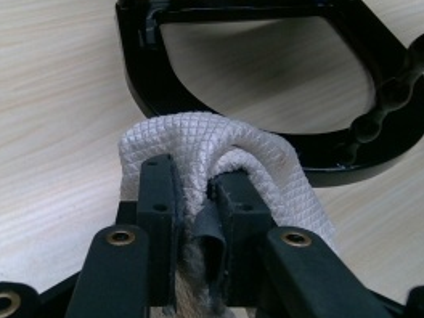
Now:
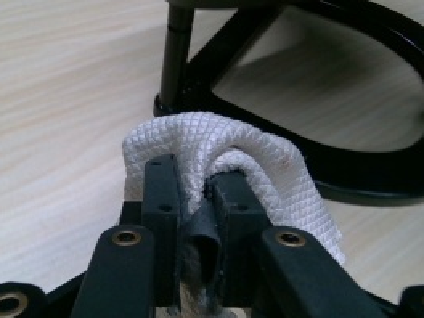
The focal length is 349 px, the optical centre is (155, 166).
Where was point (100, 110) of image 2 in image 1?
[106, 87]
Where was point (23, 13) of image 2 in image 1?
[37, 1]
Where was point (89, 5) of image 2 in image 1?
out of view
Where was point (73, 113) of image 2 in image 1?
[81, 90]
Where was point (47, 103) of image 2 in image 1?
[58, 81]
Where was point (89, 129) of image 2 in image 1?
[96, 104]
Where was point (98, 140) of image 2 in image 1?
[104, 114]
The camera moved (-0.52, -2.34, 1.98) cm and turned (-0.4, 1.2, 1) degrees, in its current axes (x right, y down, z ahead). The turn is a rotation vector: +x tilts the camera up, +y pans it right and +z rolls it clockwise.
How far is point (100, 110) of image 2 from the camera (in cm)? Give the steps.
In image 1: (106, 87)
Lens distortion: small
Corrected for the turn = (106, 87) rotated by (0.4, -1.2, -1) degrees = (97, 85)
Parallax in y = 85 - 110 = -25 px
Pixels from centre = 85 - 166 = -81 px
Depth = (focal length * move down - pixels from centre * move ahead) / parallax = (349 * (-2.34) - (-81) * 1.98) / (-25) = (-816.66 - (-160.38)) / (-25) = -656.28 / (-25) = 26.3 cm
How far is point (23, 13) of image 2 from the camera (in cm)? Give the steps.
In image 1: (37, 1)
Lens distortion: small
Corrected for the turn = (37, 1) rotated by (0.4, -1.2, -1) degrees = (25, -1)
Parallax in y = -1 - 13 = -14 px
Pixels from centre = -1 - 166 = -167 px
Depth = (focal length * move down - pixels from centre * move ahead) / parallax = (349 * (-2.34) - (-167) * 1.98) / (-14) = (-816.66 - (-330.66)) / (-14) = -486 / (-14) = 34.7 cm
